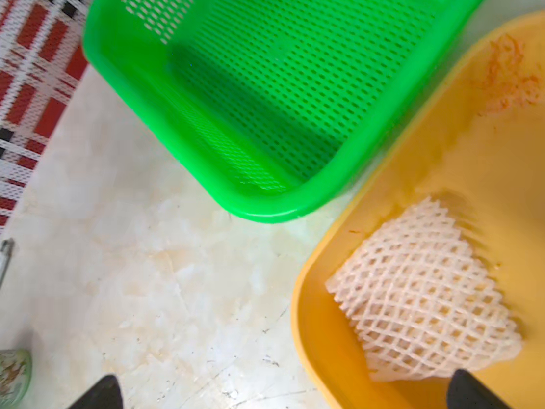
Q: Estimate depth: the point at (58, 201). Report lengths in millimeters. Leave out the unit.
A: 491
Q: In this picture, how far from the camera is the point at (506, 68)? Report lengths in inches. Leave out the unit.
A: 8.4
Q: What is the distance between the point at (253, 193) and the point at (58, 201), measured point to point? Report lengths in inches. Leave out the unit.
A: 15.9
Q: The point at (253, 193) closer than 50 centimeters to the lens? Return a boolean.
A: true
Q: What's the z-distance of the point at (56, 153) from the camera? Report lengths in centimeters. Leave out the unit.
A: 52.8
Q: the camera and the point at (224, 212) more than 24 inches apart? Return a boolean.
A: false
